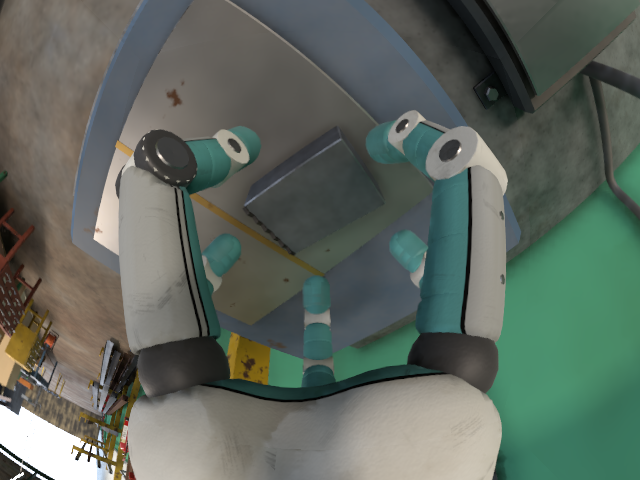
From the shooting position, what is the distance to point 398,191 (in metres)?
0.179

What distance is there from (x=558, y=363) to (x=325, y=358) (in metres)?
0.382

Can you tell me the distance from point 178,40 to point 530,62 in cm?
28.0

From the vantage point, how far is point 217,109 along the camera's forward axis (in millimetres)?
137

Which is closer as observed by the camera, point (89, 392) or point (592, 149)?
point (592, 149)

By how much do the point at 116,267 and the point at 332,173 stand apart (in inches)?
10.01

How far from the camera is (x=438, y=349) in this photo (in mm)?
41

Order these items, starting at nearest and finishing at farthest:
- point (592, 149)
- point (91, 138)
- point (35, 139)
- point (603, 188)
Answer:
1. point (91, 138)
2. point (592, 149)
3. point (603, 188)
4. point (35, 139)

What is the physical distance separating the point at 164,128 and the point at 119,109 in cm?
4.2

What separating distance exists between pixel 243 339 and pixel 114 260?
47.5 centimetres

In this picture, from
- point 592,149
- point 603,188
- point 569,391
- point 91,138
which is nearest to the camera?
point 91,138

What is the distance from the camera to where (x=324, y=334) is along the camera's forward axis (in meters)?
0.156

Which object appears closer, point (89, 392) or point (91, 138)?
point (91, 138)

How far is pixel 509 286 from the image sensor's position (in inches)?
15.22

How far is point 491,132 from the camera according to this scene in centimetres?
25.5

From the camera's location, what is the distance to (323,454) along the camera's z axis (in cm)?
2.8

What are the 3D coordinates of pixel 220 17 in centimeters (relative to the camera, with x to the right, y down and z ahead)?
(-5.3, -11.9, 10.1)

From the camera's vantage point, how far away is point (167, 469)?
0.024 meters

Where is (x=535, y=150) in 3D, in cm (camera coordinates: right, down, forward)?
(29.2, -12.1, 26.5)

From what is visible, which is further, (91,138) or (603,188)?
(603,188)

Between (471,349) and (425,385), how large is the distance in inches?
0.49

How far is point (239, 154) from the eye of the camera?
0.089m

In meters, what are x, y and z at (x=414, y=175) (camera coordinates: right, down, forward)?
(0.064, -0.044, 0.171)
